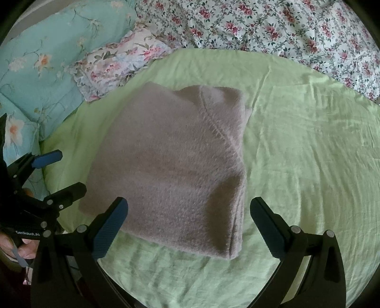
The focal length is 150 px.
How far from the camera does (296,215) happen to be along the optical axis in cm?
14.9

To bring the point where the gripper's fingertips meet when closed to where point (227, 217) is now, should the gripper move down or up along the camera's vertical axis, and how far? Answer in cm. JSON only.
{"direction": "down", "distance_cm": 2.3}

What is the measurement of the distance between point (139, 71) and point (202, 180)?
0.534 metres

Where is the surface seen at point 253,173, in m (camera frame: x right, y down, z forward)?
(0.093, 0.025, 0.194)

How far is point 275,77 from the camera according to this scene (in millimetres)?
304

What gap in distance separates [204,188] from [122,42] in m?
0.664

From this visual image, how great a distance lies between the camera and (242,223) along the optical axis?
0.514 feet

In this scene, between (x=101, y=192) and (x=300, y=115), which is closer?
(x=101, y=192)

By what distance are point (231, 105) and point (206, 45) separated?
46.0 centimetres

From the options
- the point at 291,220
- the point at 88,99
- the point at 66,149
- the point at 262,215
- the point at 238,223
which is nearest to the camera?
the point at 262,215

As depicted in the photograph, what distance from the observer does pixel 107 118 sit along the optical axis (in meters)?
0.362

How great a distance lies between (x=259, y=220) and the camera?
8.5 cm

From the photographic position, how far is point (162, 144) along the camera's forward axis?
18.3 centimetres

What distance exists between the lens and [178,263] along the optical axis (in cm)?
14.3

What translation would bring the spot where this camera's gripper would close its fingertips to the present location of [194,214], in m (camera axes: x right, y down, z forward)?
(0.006, 0.024, 0.014)

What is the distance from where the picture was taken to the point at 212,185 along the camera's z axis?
153mm

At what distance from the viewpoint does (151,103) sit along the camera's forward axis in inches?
9.35

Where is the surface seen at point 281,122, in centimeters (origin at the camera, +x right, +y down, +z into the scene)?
(18.1, -6.7, 23.6)

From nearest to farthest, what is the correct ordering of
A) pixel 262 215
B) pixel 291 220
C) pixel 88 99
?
pixel 262 215 → pixel 291 220 → pixel 88 99

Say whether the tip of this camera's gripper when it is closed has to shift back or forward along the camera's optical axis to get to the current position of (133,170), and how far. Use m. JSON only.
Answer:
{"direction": "forward", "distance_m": 0.043}

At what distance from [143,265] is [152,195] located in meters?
0.102

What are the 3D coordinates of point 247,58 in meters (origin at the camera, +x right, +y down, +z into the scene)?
(0.191, -0.320, 0.366)

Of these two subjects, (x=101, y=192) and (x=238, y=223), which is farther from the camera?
(x=101, y=192)

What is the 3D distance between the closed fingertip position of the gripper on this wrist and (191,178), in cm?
3.2

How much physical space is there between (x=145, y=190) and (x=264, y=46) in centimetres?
56.9

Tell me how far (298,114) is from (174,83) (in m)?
0.336

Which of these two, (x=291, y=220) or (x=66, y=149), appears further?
(x=66, y=149)
